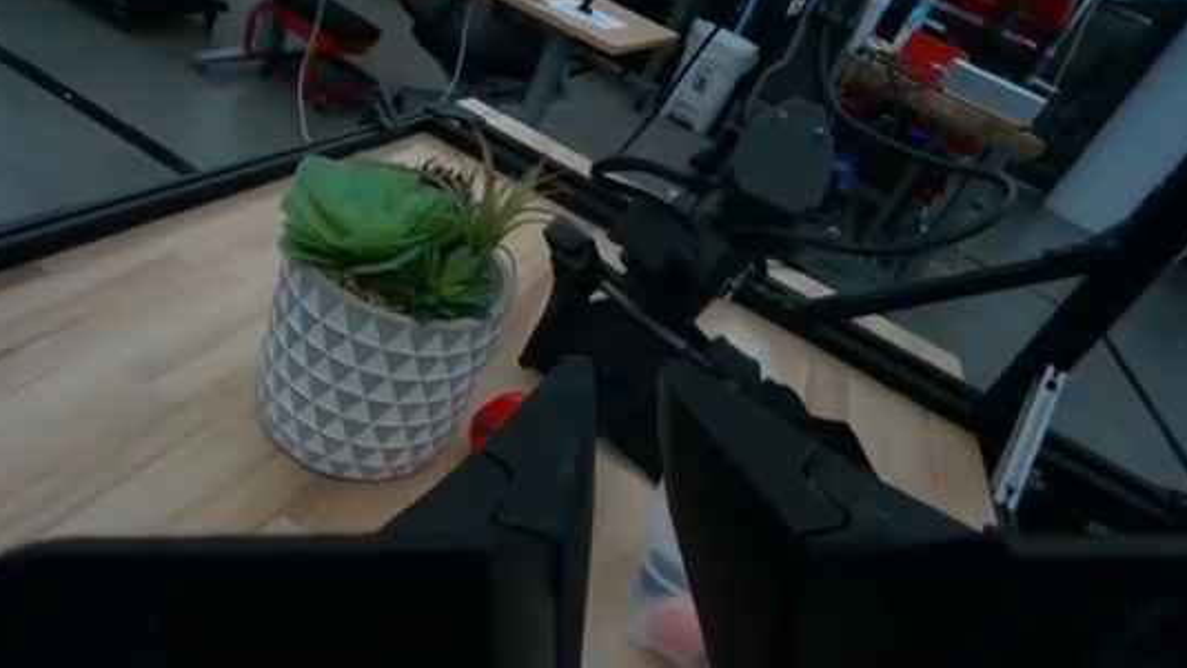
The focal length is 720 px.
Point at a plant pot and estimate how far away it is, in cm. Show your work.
Location: (367, 369)
Endpoints: (260, 367), (480, 371)
Size in pixels = sqrt((480 - 260)**2 + (371 - 367)**2) = 220 px
Physical size ~ 12.5 cm
Depth = focal length * physical size / size in pixels = 720 * 12.5 / 220 = 40.9 cm
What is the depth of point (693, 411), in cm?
8.7
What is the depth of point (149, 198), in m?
0.561
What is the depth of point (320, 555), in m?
0.035
